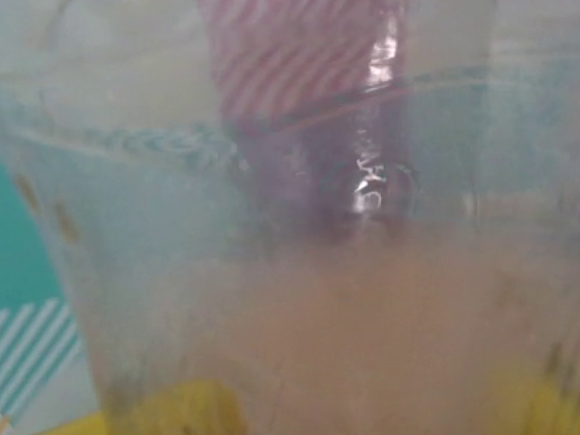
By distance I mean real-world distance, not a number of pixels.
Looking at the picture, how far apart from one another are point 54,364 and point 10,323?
0.133 feet

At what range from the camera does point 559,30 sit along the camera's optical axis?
24.7cm

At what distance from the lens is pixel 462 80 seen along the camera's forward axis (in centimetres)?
24.8

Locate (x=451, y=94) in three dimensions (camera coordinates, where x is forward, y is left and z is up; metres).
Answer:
(0.249, -0.074, 0.057)

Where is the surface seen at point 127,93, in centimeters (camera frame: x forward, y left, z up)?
(24.3, 6.9, 5.3)

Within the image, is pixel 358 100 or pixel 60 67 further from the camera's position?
pixel 358 100

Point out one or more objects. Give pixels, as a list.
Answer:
- clear bottle [326,209]

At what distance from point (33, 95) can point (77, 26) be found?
1.33 inches

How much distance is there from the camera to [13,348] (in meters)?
0.328

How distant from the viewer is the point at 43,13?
0.222m

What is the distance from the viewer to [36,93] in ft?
0.773

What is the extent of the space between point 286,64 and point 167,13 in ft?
0.176

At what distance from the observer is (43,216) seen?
0.269 meters

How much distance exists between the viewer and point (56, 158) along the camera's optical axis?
25.2cm

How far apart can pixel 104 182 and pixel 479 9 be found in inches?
7.39

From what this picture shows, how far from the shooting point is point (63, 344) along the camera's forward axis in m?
0.332
